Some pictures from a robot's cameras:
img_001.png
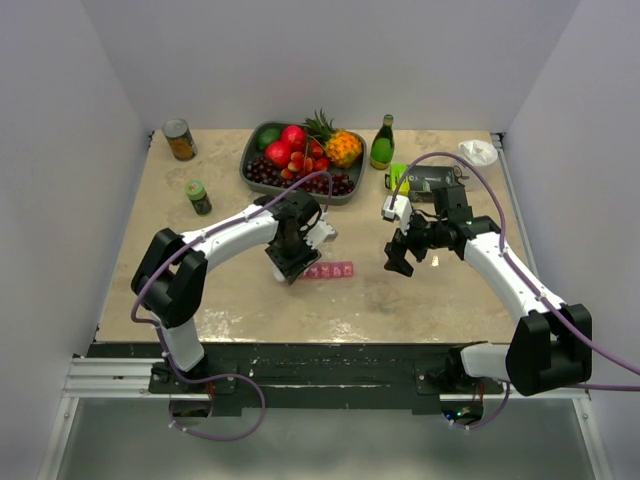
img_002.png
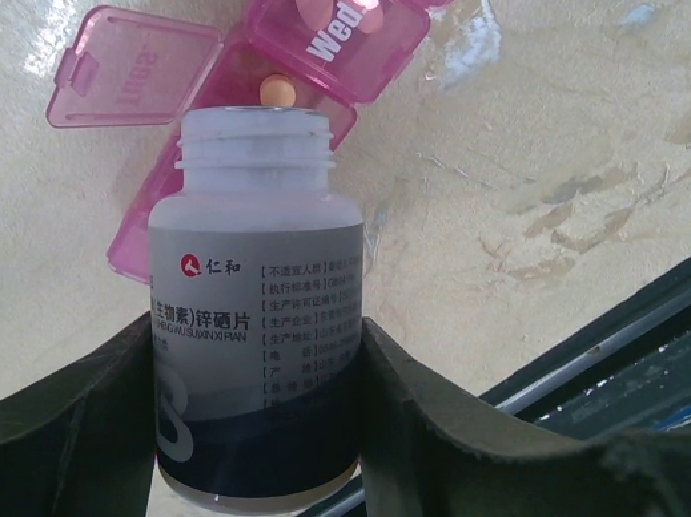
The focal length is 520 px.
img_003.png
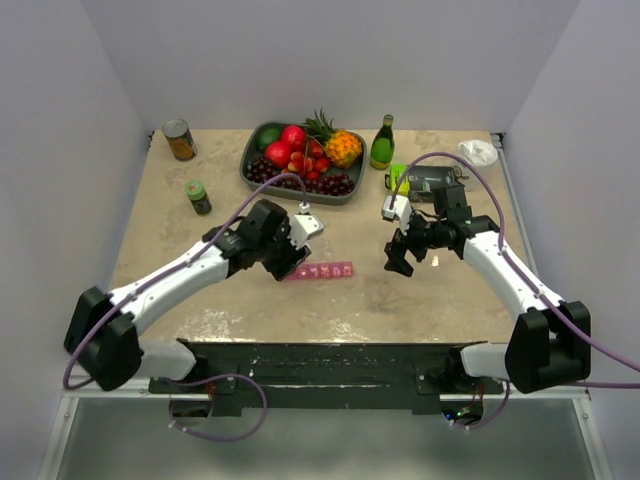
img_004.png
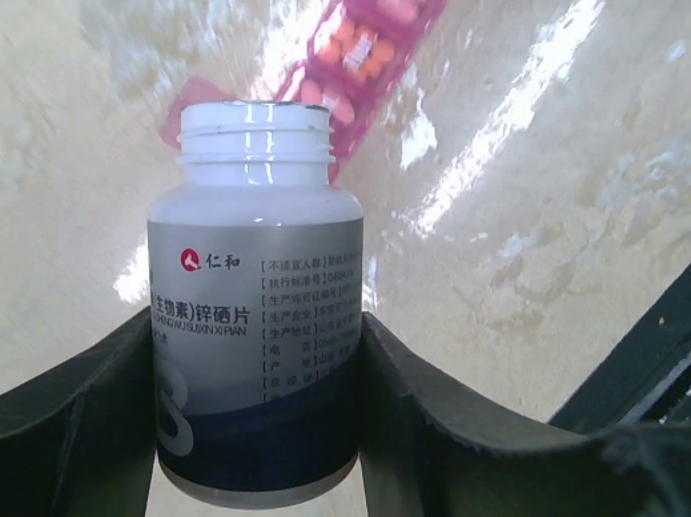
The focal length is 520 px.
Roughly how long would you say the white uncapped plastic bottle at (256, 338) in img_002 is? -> 8.5 cm
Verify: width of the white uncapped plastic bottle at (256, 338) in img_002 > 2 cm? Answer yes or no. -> yes
